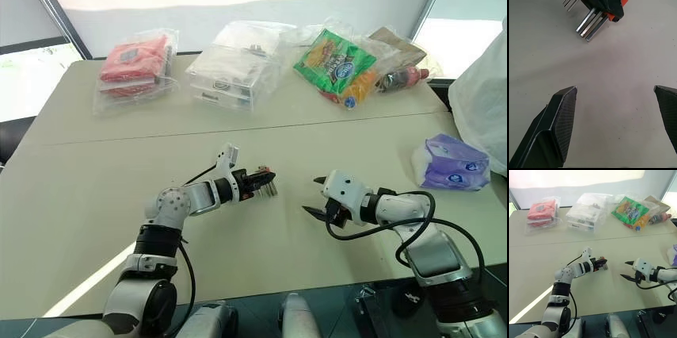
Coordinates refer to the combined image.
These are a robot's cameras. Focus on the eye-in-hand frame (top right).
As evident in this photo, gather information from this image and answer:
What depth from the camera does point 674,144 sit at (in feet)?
0.245

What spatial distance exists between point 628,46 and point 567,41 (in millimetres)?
69

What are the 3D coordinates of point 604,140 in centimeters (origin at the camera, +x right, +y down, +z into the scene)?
(0.9, 4.1, 10.0)

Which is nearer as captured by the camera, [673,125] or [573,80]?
[673,125]

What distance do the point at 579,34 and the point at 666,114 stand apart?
0.380 ft

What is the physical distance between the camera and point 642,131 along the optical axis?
11.1cm

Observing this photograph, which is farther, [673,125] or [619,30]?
[619,30]

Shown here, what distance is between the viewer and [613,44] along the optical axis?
157mm

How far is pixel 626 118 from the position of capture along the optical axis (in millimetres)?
118

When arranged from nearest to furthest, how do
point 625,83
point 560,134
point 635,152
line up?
point 560,134 → point 635,152 → point 625,83

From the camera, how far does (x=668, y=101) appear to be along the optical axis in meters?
0.080

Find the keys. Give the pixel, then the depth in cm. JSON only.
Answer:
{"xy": [591, 24], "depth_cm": 14.9}

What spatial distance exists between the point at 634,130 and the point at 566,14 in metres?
0.142

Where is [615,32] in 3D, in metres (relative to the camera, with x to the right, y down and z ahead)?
(0.028, -0.062, 0.165)

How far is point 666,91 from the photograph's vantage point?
0.083 meters

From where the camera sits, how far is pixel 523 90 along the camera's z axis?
0.382ft

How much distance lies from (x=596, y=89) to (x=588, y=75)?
0.016m

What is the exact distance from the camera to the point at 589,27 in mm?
150
